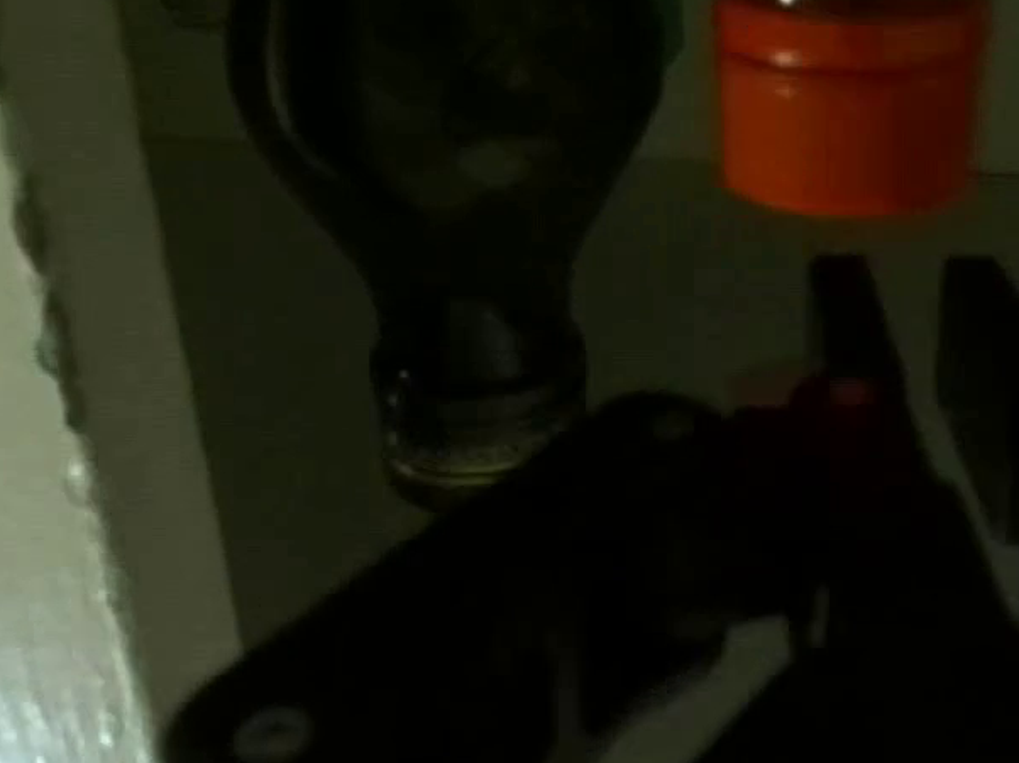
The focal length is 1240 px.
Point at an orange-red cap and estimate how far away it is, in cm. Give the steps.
Location: (850, 88)
Edges: (720, 97), (975, 112)
Apparent size = √((975 - 720)² + (112 - 97)²) = 255 px
Real size ≈ 2.8 cm
Distance = focal length · real size / apparent size = 1240 · 2.8 / 255 = 13.6 cm
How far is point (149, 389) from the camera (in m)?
0.142
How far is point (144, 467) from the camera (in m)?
0.142
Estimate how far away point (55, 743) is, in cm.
15.1
